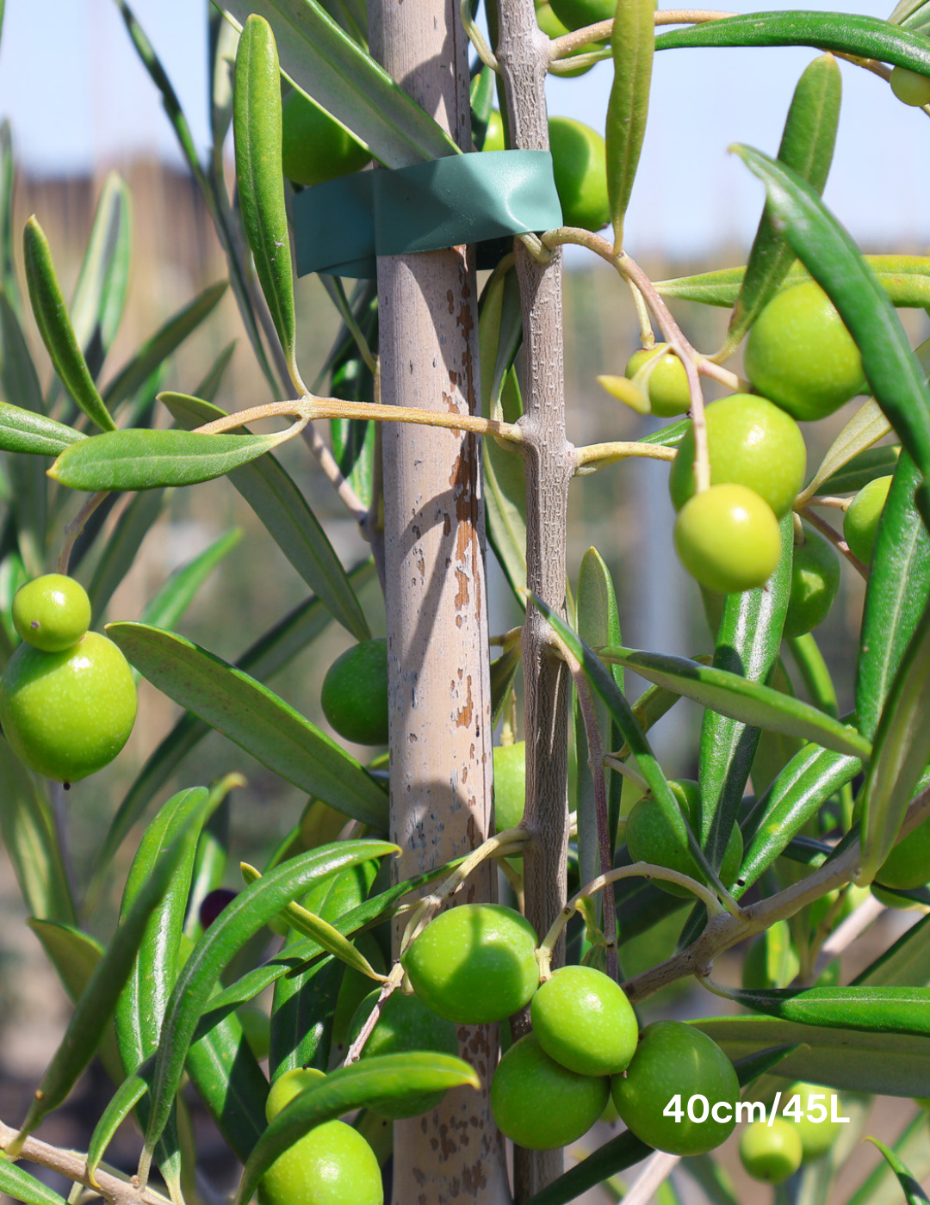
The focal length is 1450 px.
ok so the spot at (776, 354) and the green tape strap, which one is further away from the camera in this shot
The green tape strap.
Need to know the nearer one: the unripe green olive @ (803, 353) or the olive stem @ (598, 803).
The unripe green olive.
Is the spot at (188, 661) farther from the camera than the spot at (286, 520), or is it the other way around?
The spot at (286, 520).
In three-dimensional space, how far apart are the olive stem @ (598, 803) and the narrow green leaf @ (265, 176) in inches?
Approximately 4.4 in.
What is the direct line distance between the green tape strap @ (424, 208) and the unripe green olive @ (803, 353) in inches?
Approximately 3.1 in.
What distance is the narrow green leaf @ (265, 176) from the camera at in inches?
Approximately 8.9 in.
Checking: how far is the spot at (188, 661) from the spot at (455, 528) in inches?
Approximately 2.0 in.
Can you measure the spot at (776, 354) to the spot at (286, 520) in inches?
Approximately 5.1 in.
